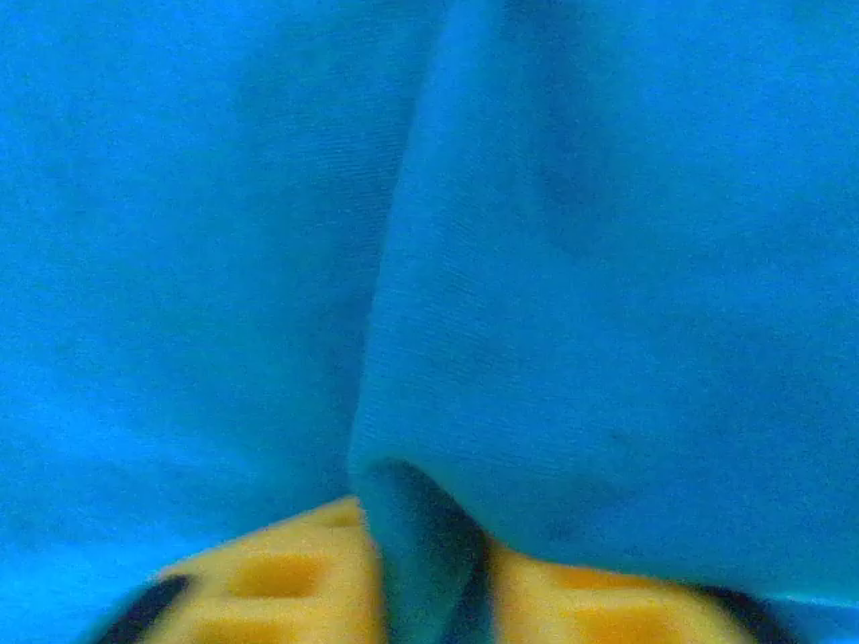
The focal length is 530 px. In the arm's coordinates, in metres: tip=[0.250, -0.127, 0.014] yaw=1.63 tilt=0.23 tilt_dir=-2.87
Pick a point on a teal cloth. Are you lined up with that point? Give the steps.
Teal cloth: pixel (430, 538)
Spot straight below the gripper: (439, 517)
Error right in the picture ≈ 0.000 m
Error up in the picture ≈ 0.011 m (measured in the arm's xy plane; from this camera angle, the point appears below the landing spot)
Picture right, in the arm's axes = (cos(yaw), sin(yaw)) = (cos(1.63), sin(1.63)) = (-0.059, 0.998)
Picture up, in the arm's axes = (-sin(yaw), cos(yaw)) = (-0.998, -0.059)
Move = error right · picture right + error up · picture up = 0.000 · (-0.059, 0.998) + 0.011 · (-0.998, -0.059) = (-0.011, -0.001) m
Goal = tip + move = (0.250, -0.127) + (-0.011, -0.001) = (0.239, -0.128) m
Distance to move = √((-0.011)² + (-0.001)²) = 0.011 m
Lined up (within 0.02 m)? 0.011 < 0.02, so yes
